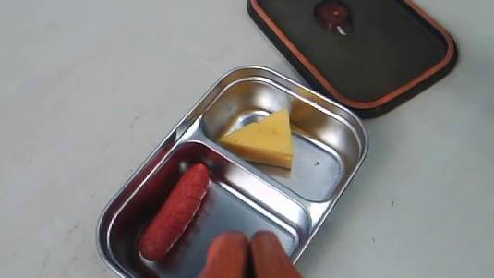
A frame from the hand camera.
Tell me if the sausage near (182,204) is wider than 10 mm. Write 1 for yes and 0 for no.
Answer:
1
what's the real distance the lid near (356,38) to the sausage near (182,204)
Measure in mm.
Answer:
around 267 mm
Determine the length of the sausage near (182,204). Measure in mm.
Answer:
around 95 mm
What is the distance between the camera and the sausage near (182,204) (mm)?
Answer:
around 402 mm
